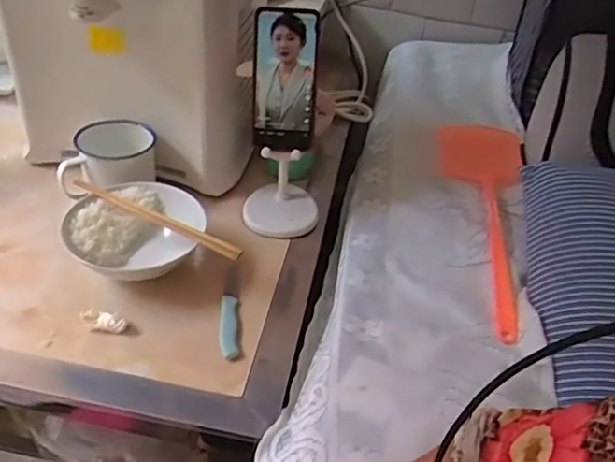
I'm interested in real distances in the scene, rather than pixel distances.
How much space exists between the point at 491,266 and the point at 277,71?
1.157ft

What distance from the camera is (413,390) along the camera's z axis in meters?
0.55

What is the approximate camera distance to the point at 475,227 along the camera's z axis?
0.80m

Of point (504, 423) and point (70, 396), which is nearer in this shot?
point (504, 423)

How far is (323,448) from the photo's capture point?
495 millimetres

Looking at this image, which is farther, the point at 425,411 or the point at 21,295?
the point at 21,295

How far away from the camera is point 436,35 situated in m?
1.15

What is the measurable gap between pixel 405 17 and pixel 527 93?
11.90 inches

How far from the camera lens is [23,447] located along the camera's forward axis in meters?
0.73

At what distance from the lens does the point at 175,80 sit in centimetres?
72.5

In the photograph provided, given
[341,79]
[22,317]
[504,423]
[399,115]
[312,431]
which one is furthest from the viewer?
[341,79]

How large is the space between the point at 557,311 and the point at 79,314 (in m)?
0.51

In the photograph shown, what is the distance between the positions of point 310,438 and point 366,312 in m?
0.17

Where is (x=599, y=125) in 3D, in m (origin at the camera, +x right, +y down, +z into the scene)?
(0.413, -0.149, 0.831)

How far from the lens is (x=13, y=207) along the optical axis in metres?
0.75

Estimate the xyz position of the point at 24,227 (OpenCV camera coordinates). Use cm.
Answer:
(-34.9, -0.4, 72.6)

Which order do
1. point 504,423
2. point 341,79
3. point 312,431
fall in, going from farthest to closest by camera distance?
point 341,79 > point 312,431 > point 504,423

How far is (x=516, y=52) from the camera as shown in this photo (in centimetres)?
105.2

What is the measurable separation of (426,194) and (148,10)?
43.7 cm

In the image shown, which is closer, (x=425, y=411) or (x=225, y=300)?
(x=425, y=411)

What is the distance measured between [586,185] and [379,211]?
0.26 metres

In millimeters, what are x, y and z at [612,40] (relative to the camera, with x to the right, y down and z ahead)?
(441, -275, 849)

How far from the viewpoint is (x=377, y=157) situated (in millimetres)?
908
